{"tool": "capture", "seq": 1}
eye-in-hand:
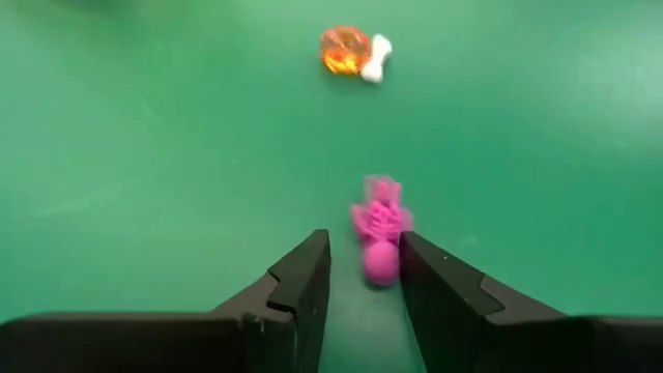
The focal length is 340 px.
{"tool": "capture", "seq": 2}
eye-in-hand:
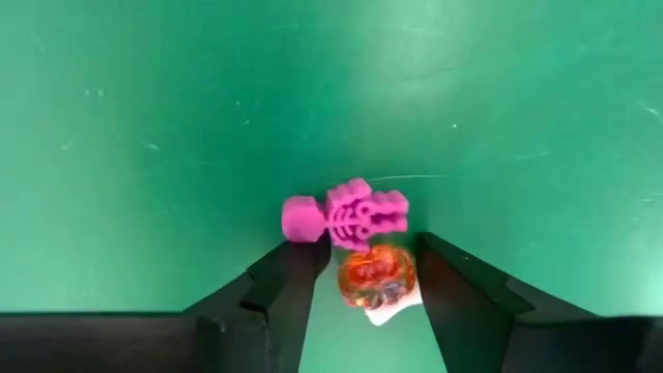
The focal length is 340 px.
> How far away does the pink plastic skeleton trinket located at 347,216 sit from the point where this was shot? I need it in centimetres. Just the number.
8.3
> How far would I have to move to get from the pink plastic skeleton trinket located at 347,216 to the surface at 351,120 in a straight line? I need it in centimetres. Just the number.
2.3
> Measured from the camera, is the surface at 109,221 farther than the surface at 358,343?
Nope.
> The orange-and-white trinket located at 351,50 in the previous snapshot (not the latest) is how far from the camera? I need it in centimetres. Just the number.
15.1
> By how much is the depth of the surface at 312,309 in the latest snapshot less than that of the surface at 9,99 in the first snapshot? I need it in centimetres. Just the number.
4.9
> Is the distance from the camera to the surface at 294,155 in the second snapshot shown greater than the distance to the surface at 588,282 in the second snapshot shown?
Nope.
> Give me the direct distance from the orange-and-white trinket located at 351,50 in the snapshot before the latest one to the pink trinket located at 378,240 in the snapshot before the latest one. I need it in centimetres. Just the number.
8.9
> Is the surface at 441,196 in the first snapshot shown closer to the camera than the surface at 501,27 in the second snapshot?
Nope.
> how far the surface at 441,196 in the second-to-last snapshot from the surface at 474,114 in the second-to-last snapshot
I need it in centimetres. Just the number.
4.4
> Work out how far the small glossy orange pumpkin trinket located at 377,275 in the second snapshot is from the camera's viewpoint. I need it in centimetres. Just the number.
9.3
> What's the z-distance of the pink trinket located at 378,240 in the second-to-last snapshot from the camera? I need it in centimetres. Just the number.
11.3
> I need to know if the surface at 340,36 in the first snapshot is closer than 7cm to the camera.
Nope.
